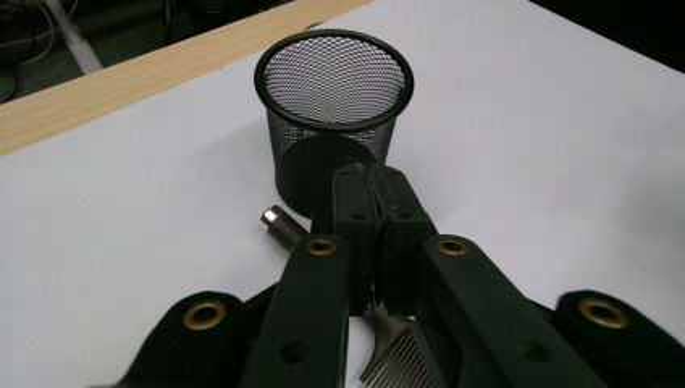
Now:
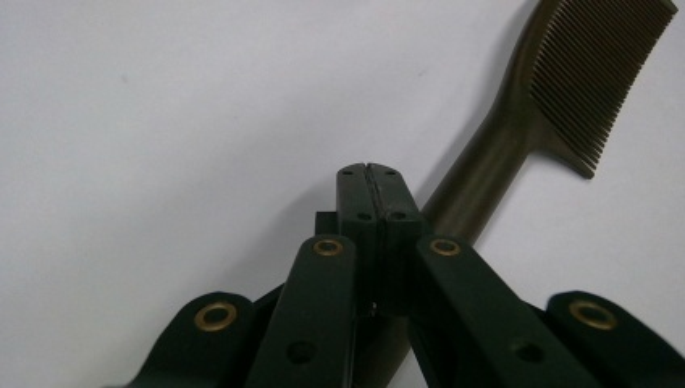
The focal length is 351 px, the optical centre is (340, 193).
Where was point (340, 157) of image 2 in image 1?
out of view
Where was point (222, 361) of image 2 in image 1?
on the gripper
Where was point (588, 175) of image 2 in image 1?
out of view
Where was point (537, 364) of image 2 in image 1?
on the gripper
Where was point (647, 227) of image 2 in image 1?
out of view
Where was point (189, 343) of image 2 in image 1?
on the gripper
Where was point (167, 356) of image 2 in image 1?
on the gripper
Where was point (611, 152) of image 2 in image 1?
out of view
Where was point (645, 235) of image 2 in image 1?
out of view
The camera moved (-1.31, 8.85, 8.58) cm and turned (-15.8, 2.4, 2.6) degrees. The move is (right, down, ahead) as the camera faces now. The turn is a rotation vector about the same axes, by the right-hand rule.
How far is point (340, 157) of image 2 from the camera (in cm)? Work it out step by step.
In image 1: out of view, so can't triangulate
Depth by eye ≈ 12.1 cm
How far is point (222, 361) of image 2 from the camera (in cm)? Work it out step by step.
In image 1: it moves with the camera, so can't triangulate
Depth by eye ≈ 4.7 cm
